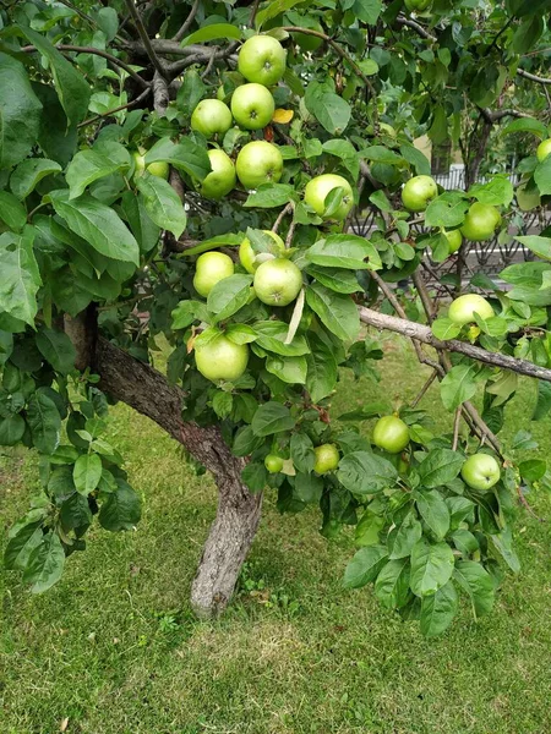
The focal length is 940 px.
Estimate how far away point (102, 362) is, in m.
2.107
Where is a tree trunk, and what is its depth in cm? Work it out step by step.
Pixel: (197, 445)
Endpoints: (89, 313), (236, 580)
Size in pixels = sqrt((236 - 89)^2 + (580 - 313)^2) = 305 px
Actual size ≈ 77.3 cm
Depth = focal length * actual size / size in pixels = 940 * 77.3 / 305 = 238.2 cm
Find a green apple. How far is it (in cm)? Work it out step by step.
Pixel: (222, 359)
Endpoints: (195, 360), (247, 359)
Size in pixels = sqrt((247 - 195)^2 + (360 - 359)^2) = 52 px
Actual size ≈ 6.4 cm
Depth = focal length * actual size / size in pixels = 940 * 6.4 / 52 = 115.7 cm
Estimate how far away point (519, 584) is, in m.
2.780
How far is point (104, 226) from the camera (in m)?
1.045
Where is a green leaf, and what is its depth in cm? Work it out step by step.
Pixel: (64, 78)
Endpoints: (26, 27), (85, 116)
Size in pixels = sqrt((85 - 26)^2 + (116 - 27)^2) = 107 px
Actual size ≈ 11.7 cm
Depth = focal length * actual size / size in pixels = 940 * 11.7 / 107 = 102.8 cm
